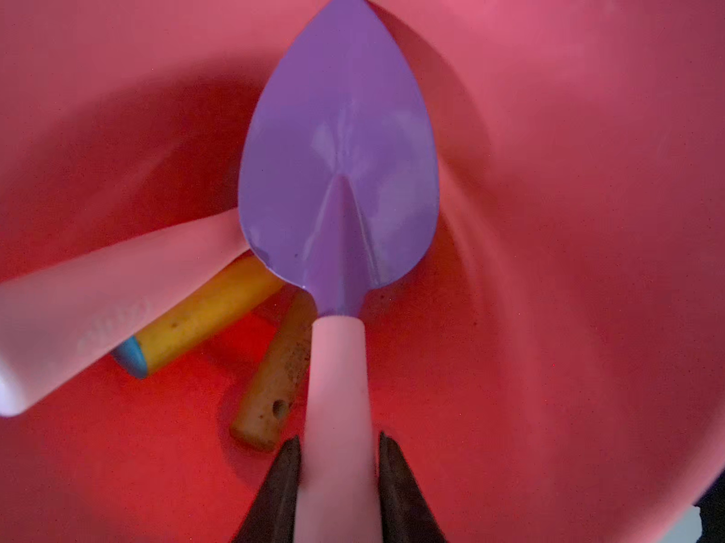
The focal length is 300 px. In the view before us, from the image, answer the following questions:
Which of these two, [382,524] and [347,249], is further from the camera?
[347,249]

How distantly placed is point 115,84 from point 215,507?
0.136m

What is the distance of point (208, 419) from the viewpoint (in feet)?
0.412

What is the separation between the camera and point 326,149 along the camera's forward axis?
0.338 feet

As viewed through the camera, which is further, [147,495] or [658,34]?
[147,495]

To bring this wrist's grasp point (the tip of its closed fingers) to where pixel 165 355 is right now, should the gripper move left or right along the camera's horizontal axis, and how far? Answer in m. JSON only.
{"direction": "left", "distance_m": 0.062}

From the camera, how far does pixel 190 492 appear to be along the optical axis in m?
0.103

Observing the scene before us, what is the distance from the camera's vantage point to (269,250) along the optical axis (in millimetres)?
102

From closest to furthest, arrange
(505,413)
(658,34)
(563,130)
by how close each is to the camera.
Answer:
(658,34) < (563,130) < (505,413)

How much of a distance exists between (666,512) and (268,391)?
0.414 ft

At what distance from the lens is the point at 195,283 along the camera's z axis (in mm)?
100

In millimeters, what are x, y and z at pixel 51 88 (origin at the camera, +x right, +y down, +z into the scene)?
(-82, -45, 73)

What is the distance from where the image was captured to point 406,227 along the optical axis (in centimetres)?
10.9

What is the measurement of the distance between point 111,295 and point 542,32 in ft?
0.406

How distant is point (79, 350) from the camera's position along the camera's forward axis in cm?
6.7

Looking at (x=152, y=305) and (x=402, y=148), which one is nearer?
(x=152, y=305)

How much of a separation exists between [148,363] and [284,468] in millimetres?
60

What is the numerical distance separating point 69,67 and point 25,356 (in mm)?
69

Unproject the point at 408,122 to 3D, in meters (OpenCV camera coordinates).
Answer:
(0.014, -0.046, 0.103)

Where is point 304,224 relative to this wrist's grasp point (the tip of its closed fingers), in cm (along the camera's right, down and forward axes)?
(-1.2, -6.8, 1.1)

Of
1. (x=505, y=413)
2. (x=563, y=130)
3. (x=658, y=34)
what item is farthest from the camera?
(x=505, y=413)

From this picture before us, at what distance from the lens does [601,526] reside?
3.35 inches

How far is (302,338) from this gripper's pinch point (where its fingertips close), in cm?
5.9

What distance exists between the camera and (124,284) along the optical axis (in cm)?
7.7

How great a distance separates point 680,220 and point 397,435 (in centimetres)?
11.0

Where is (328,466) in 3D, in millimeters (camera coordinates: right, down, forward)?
(-8, 45, 73)

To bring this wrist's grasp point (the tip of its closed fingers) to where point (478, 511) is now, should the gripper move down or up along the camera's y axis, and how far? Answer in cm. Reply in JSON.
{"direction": "down", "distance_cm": 1.9}
